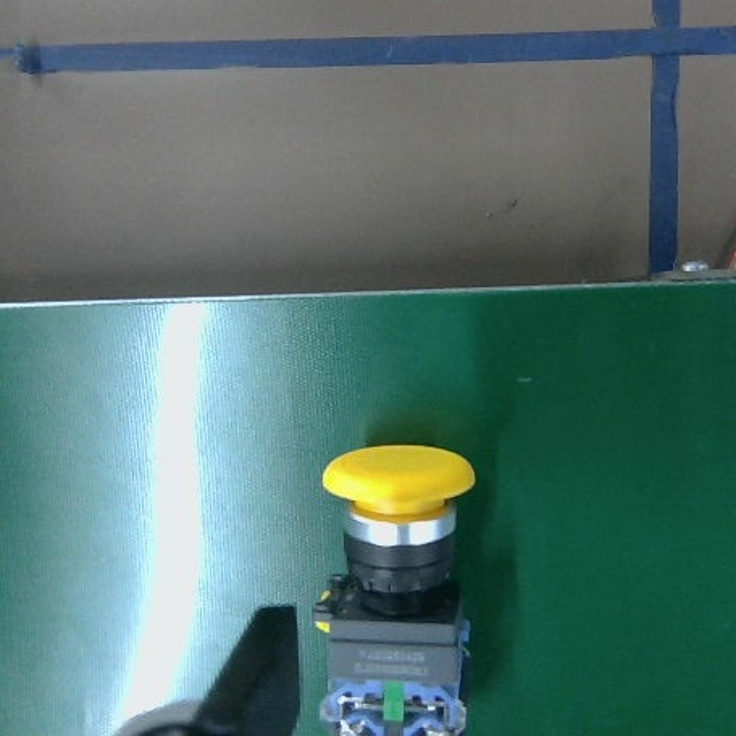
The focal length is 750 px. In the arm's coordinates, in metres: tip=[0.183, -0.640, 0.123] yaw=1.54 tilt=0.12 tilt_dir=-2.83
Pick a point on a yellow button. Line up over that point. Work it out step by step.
Yellow button: at (401, 481)
Going straight down, the gripper lands at: (516, 549)
Offset right in the picture ≈ -0.030 m
Offset up in the picture ≈ 0.024 m
Picture right, in the arm's axes = (cos(yaw), sin(yaw)) = (cos(1.54), sin(1.54)) = (0.031, 1.000)
Picture up, in the arm's axes = (-sin(yaw), cos(yaw)) = (-1.000, 0.031)
Move = offset right × picture right + offset up × picture up = -0.030 × (0.031, 1.000) + 0.024 × (-1.000, 0.031) = (-0.025, -0.029) m
Goal = tip + move = (0.183, -0.640) + (-0.025, -0.029) = (0.158, -0.669) m
Distance to move = √((-0.025)² + (-0.029)²) = 0.038 m
Lined up already (within 0.02 m)? 0.038 ≥ 0.02, so no
